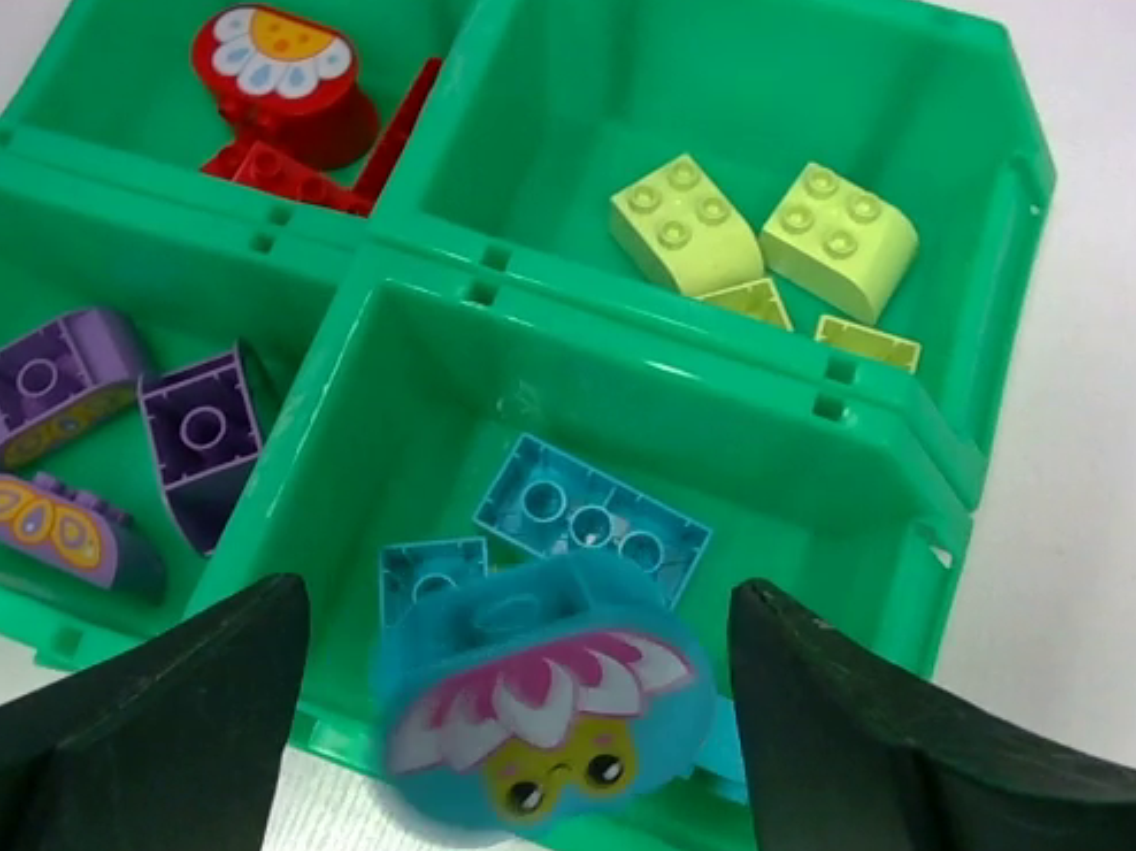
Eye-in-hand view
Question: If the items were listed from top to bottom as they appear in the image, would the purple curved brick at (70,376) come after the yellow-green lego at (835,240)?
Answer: yes

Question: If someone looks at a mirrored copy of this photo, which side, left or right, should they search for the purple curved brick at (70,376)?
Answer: right

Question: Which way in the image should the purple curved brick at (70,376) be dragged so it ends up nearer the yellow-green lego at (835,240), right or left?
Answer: right

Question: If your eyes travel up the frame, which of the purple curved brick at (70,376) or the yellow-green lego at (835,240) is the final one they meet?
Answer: the yellow-green lego

